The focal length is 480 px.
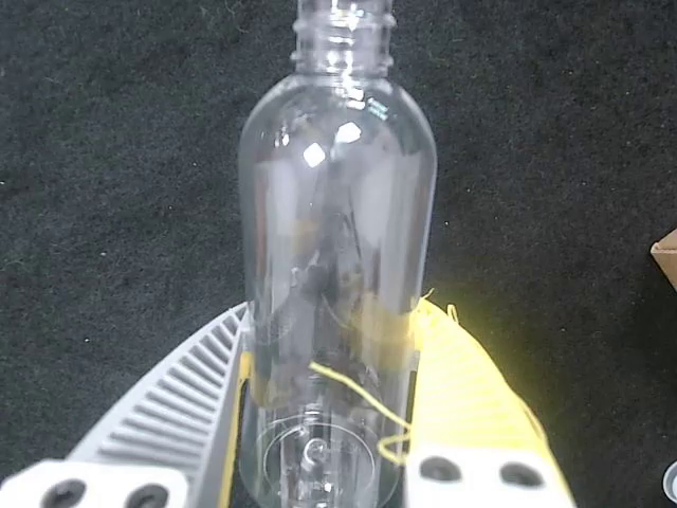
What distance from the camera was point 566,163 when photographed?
0.183m

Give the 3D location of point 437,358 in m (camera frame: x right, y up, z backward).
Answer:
(0.025, -0.024, -0.107)

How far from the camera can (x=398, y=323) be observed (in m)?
0.111

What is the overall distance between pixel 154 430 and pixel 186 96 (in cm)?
12.9

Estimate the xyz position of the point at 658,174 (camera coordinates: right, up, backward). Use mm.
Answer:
(127, 29, -184)

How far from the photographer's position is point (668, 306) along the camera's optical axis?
0.185 meters

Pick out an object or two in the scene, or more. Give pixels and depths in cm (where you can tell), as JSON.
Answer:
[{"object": "clear bottle", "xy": [339, 159]}, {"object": "box", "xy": [666, 255], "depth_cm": 17.9}]

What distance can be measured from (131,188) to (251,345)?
0.309 feet

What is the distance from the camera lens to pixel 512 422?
0.089 m

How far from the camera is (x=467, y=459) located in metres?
0.079

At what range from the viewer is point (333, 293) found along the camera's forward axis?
106 mm

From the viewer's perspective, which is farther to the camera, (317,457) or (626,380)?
(626,380)

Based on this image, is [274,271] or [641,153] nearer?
[274,271]

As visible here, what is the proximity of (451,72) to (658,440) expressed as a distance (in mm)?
160

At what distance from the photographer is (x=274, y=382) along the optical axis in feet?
0.371

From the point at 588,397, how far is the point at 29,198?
0.221 m

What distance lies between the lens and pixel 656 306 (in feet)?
0.606

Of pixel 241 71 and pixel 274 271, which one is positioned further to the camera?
pixel 241 71
